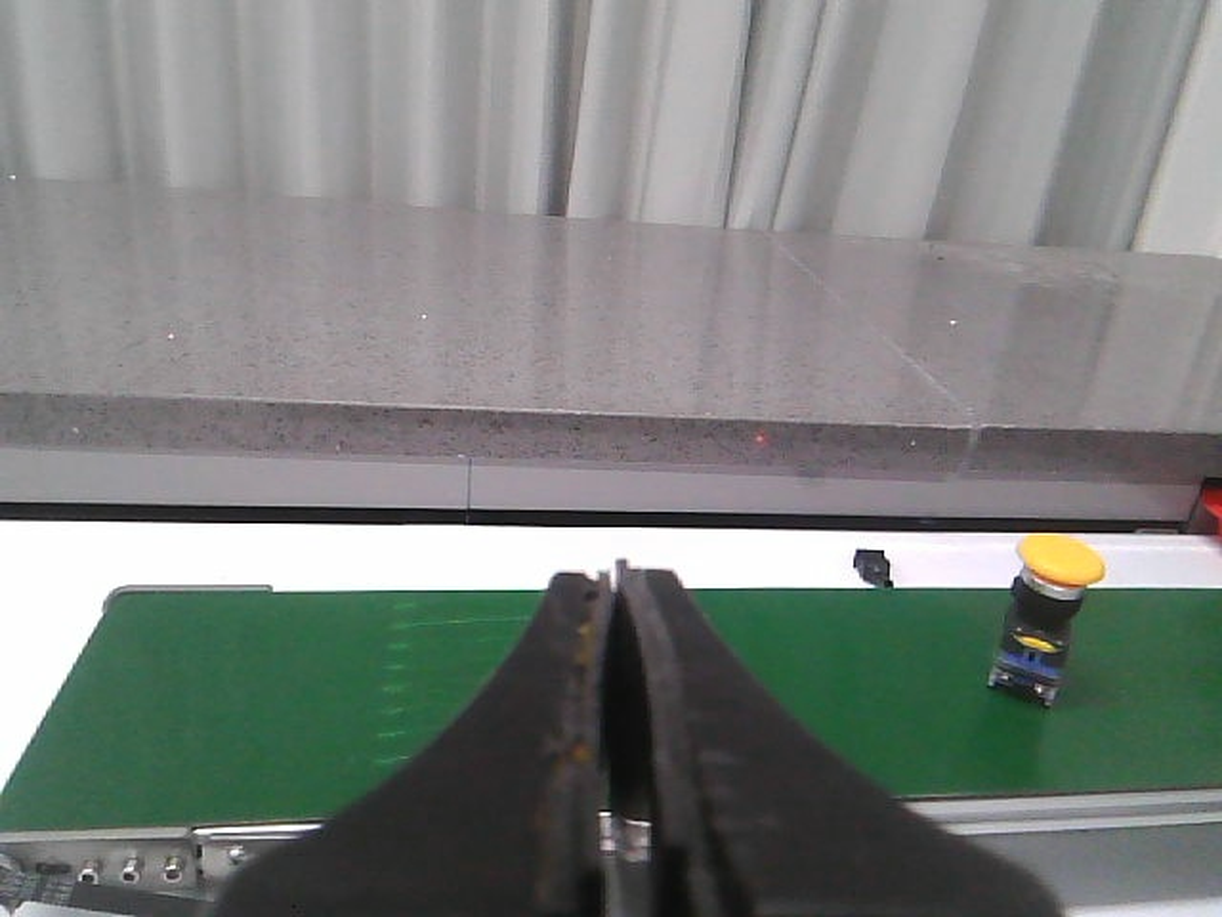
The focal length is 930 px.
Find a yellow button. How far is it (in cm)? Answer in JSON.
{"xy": [1058, 558], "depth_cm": 44.6}
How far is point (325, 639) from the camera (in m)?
0.454
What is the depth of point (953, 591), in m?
0.541
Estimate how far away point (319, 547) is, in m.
0.645
